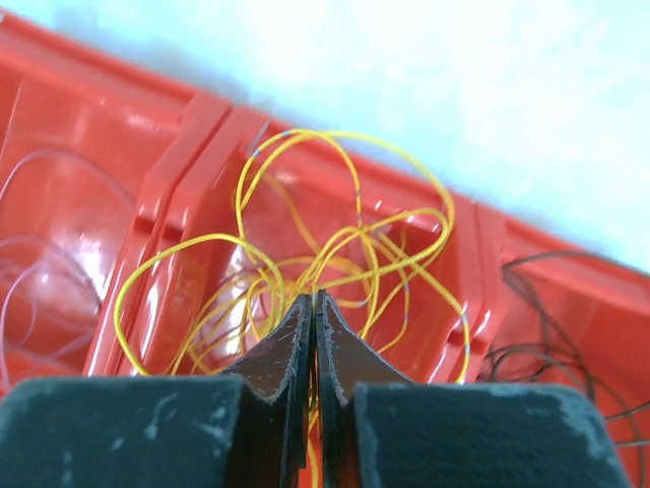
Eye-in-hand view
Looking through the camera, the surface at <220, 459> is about 0.03 m away.
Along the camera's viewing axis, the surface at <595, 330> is 0.23 m out.
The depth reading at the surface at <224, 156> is 0.15 m.
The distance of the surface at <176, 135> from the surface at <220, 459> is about 0.15 m.
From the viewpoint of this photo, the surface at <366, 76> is 0.21 m away.
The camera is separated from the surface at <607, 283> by 0.19 m.
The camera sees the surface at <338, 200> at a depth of 0.21 m.
